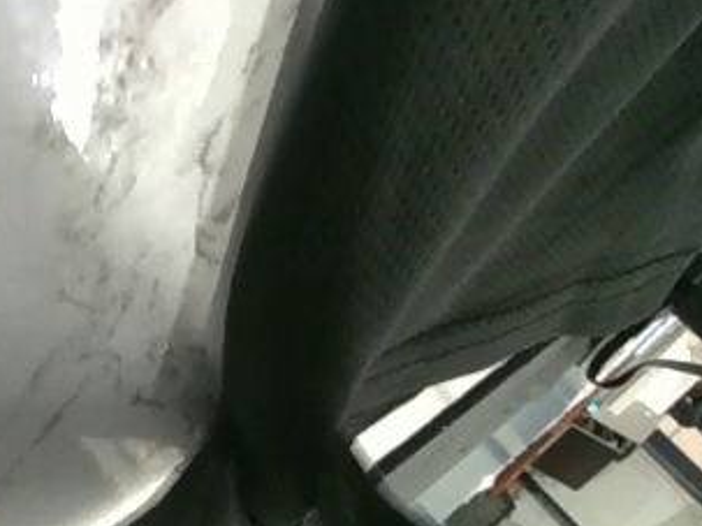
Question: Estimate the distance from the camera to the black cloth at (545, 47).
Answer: Approximately 0.091 m.

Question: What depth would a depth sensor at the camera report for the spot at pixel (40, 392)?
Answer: Approximately 0.091 m.

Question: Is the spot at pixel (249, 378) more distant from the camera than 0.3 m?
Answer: No.

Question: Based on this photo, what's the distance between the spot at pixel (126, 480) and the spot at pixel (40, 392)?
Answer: Approximately 0.045 m.

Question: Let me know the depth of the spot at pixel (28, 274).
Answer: Approximately 0.074 m.

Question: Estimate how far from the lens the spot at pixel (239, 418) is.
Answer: Approximately 0.124 m.

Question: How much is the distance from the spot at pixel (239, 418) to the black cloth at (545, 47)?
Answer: Approximately 0.064 m.

